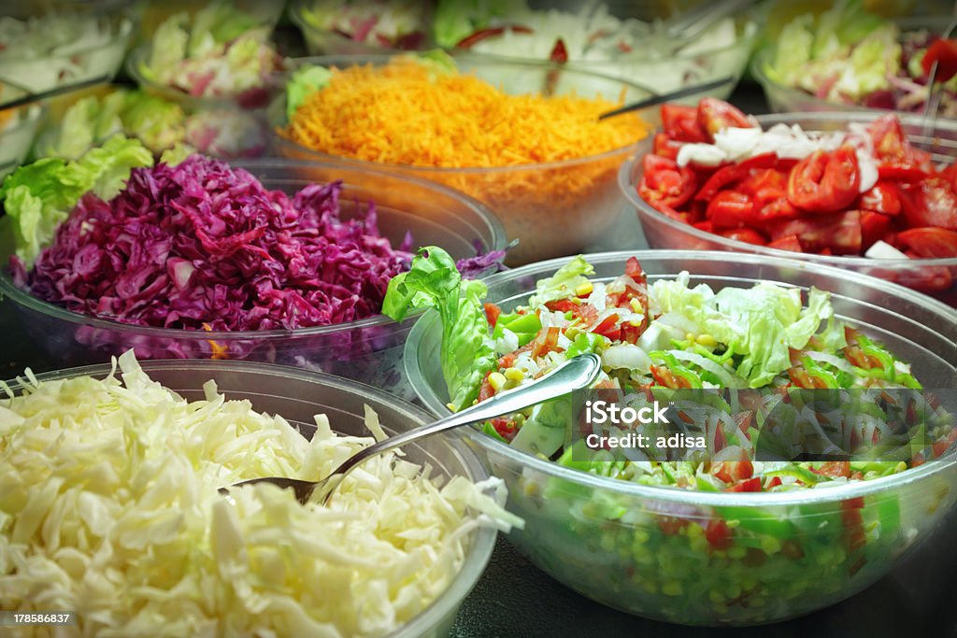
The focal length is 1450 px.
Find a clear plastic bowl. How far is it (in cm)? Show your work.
Location: (520, 190)
Opposite edges: (278, 101), (617, 192)
Size in the image = sqrt((617 - 278)^2 + (192 - 101)^2) = 351 px
Physical size: about 24.1 cm
Depth = focal length * physical size / size in the image = 1450 * 24.1 / 351 = 99.6 cm
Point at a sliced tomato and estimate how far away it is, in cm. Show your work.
Location: (824, 233)
Opposite edges: (770, 231), (861, 233)
Size in the image = sqrt((861 - 770)^2 + (233 - 231)^2) = 91 px
Physical size: about 5.6 cm
Depth = focal length * physical size / size in the image = 1450 * 5.6 / 91 = 89.2 cm
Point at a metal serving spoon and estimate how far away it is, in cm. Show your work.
Location: (472, 414)
Opposite edges: (222, 491), (598, 365)
Size in the image = sqrt((598 - 222)^2 + (491 - 365)^2) = 397 px
Physical size: about 18.9 cm
Depth = focal length * physical size / size in the image = 1450 * 18.9 / 397 = 69.0 cm
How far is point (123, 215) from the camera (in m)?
0.852
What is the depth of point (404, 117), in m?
1.015
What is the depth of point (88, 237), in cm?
85.5
